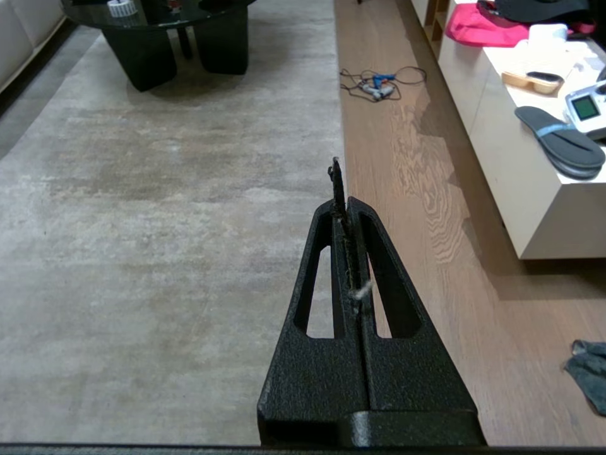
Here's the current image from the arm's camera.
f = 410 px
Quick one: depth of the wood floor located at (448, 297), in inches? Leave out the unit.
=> 46.8
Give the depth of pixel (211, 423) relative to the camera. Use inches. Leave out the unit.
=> 38.9
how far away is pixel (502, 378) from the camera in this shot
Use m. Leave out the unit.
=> 1.023
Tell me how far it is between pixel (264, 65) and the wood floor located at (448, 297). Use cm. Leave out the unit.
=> 152.1
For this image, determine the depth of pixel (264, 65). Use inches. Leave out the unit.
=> 83.2
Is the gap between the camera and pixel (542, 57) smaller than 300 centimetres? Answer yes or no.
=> Yes
